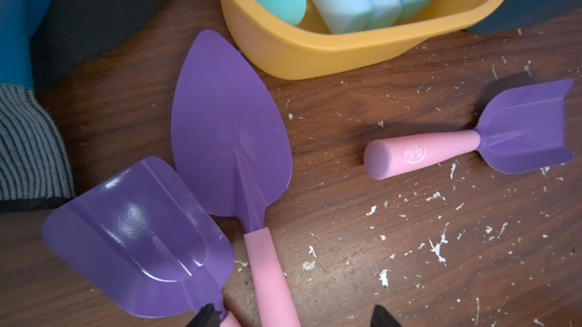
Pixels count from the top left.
Input: In the camera image, is it false that the square purple scoop @ <139, 237> isn't on the pointed purple trowel @ <229, 127>'s right?
A: no
B: yes
Output: A
Input: Which object has less sideways clearance from the picture's right border, the square purple scoop @ <139, 237> or the pointed purple trowel @ <229, 127>?
A: the square purple scoop
B: the pointed purple trowel
Output: B
Input: Scanning upward from the bottom edge of the image, which of the square purple scoop @ <139, 237> or the pointed purple trowel @ <229, 127> do you hit last?
A: the pointed purple trowel
B: the square purple scoop
Output: A
